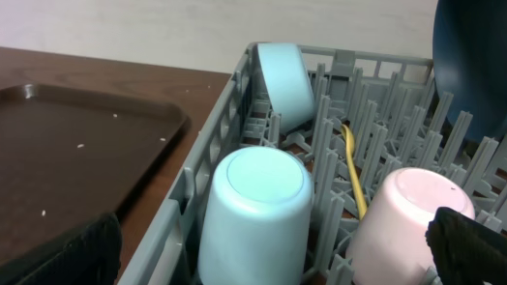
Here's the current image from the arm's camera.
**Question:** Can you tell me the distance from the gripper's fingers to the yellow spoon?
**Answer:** 32.9 centimeters

